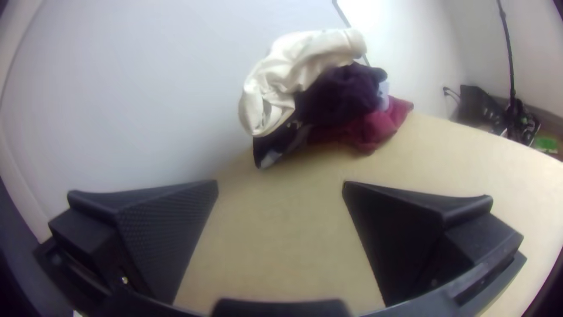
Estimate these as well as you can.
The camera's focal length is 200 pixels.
Width of the fabric seen at (339,99) greater than 2 in? Format: JSON
=> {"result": true}
Can you tell how far the cloth seen at (309,52) is from the camera in inches? Format: JSON
=> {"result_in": 10.2}
